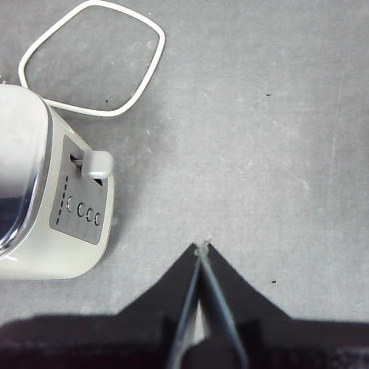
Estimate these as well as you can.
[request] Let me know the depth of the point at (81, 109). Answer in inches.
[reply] 18.8 inches
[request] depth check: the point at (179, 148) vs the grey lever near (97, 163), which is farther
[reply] The point at (179, 148)
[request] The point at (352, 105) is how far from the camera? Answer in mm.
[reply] 443 millimetres
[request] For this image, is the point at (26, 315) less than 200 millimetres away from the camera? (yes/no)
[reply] No
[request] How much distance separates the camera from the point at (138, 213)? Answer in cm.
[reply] 43.8 centimetres
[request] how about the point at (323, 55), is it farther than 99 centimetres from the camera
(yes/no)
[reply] No
